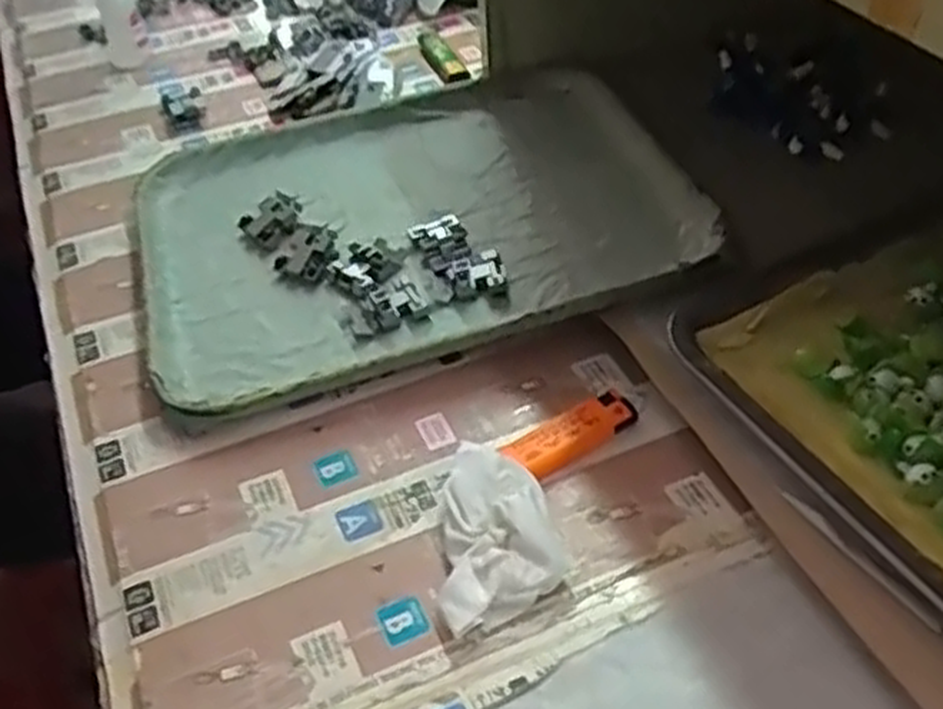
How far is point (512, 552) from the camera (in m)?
0.421
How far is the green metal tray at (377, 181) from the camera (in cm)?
61.1
